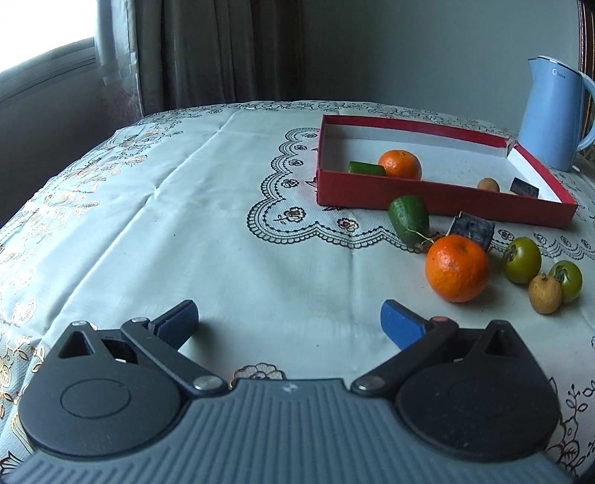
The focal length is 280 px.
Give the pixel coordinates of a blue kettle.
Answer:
(553, 111)

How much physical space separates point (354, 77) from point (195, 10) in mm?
762

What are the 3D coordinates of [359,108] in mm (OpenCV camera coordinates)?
(142, -262, 513)

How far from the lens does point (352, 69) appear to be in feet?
3.498

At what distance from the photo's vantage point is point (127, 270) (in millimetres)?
185

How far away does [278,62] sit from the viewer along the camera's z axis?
3.481ft

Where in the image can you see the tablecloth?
[185, 223]

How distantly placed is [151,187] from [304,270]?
21.0cm

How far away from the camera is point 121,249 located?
0.204 meters

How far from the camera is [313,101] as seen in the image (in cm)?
58.1

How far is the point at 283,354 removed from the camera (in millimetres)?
136

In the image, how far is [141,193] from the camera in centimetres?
27.7

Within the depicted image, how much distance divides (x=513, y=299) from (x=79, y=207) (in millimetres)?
439

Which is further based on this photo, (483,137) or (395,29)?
(395,29)

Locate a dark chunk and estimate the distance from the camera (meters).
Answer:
(524, 187), 0.212 meters

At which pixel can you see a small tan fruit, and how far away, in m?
(488, 184), 0.234 m

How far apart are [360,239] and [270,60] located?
1.137 metres

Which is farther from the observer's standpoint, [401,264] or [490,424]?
[401,264]

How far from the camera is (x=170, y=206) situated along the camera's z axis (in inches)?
9.89

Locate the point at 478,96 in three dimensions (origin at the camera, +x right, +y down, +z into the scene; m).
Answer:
(0.783, -0.581, 0.847)

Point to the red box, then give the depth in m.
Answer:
(439, 193), 0.211 m
